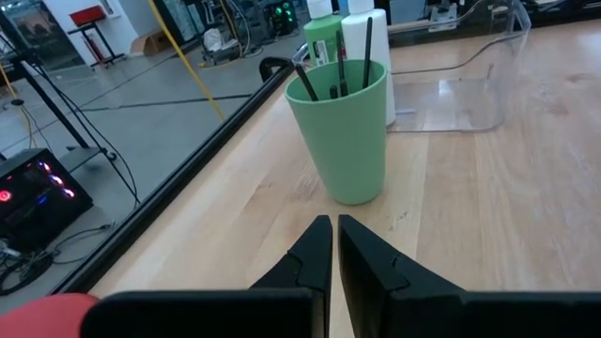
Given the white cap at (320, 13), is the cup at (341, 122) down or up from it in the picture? down
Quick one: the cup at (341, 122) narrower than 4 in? yes
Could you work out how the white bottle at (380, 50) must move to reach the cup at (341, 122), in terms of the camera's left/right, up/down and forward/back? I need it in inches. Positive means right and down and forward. -2.2, 3.7, -3.6
